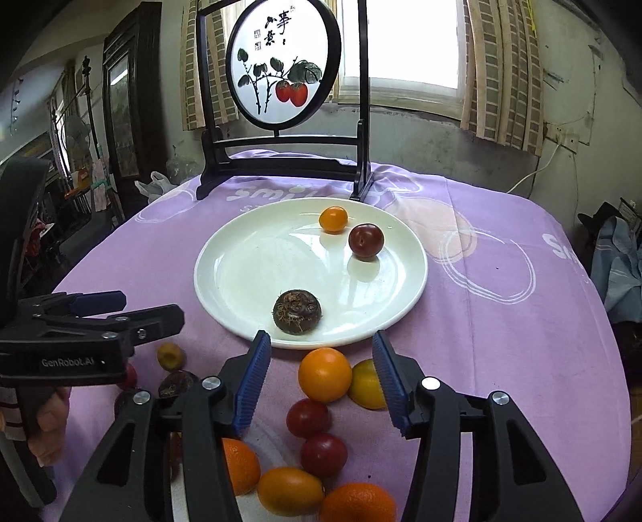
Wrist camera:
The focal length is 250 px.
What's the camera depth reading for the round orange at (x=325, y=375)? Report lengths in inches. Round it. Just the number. 6
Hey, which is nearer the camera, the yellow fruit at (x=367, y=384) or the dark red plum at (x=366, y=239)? yellow fruit
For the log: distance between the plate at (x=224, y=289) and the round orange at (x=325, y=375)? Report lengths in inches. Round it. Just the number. 6
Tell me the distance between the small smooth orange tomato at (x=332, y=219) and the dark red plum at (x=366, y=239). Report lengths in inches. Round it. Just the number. 3
